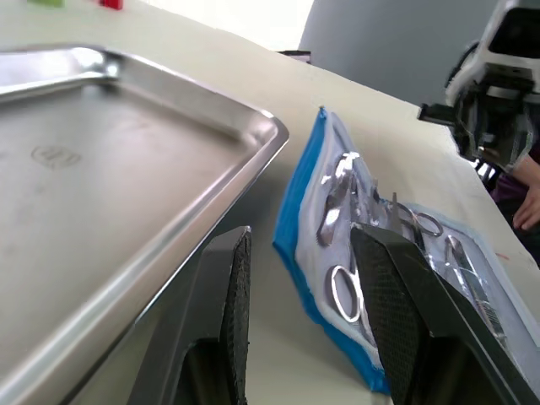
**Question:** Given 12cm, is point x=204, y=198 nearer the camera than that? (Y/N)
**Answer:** N

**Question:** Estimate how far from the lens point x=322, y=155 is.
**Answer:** 18.1cm

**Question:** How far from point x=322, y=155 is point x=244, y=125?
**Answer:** 12.9cm

